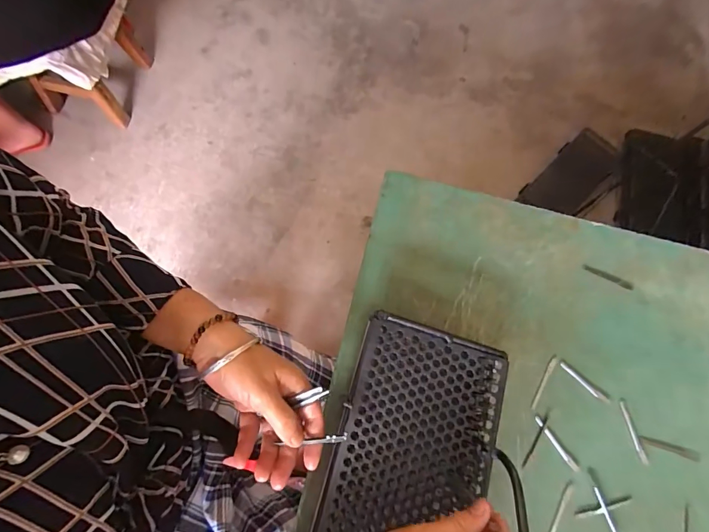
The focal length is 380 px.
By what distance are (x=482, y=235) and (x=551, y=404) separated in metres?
0.220

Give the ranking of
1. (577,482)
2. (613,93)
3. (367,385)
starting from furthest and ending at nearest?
(613,93), (577,482), (367,385)

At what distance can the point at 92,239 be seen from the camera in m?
0.336

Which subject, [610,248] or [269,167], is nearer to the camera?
[610,248]

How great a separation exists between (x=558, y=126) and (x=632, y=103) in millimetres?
568

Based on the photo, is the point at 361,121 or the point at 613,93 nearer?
the point at 361,121

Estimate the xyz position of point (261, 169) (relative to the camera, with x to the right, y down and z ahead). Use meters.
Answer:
(-0.309, -0.321, 1.249)

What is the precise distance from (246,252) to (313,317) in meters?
0.281

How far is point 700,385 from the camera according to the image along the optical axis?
0.485 meters

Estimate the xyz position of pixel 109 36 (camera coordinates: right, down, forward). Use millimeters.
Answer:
(-783, -732, 1169)

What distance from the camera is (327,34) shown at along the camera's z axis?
4.718 ft

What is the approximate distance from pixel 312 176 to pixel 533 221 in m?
0.858

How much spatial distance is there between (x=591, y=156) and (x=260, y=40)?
1220 millimetres

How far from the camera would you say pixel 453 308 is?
1.580 feet

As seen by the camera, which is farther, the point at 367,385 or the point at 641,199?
the point at 641,199

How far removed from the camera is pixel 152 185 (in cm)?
120.0

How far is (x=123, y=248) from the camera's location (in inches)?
13.58

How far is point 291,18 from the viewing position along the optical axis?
141.2 cm

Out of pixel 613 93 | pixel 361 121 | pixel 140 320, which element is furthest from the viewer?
pixel 613 93

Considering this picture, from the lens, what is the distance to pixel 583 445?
45.2 cm

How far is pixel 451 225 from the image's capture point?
52.2cm

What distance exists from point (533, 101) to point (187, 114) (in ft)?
3.966

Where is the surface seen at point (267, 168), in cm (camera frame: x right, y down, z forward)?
(-29.0, -32.4, 125.1)
